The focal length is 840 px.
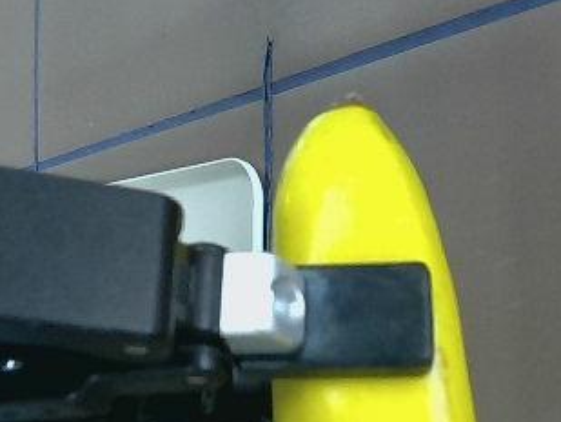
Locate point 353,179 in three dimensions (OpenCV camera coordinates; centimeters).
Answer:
(1.5, -0.7, 17.8)

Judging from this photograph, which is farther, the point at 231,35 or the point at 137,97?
the point at 137,97

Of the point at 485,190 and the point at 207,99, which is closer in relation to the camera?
the point at 485,190

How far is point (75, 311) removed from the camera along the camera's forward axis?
0.13 metres

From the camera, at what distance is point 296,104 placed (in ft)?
2.04

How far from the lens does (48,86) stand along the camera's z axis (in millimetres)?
943

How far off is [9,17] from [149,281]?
38.52 inches

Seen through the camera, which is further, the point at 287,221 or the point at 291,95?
the point at 291,95

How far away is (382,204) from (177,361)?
0.06m

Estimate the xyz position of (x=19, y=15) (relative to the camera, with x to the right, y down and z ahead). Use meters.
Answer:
(-0.305, -0.227, 1.016)

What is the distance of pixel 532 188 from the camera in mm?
463

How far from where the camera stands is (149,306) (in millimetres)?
132

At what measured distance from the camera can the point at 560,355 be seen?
439 mm

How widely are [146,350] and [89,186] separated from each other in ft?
0.10

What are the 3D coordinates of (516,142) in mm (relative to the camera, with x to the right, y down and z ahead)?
(133, -38, 474)

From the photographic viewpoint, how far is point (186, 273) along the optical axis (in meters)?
0.14

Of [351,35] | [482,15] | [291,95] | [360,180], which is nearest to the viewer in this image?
[360,180]

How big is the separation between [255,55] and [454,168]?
0.22 metres

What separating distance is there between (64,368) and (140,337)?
2.0 cm

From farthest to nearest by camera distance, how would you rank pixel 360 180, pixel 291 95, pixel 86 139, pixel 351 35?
pixel 86 139, pixel 291 95, pixel 351 35, pixel 360 180

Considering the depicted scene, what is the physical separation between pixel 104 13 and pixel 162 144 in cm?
18.2

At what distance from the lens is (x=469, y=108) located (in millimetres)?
502

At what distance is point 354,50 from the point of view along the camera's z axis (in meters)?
0.58
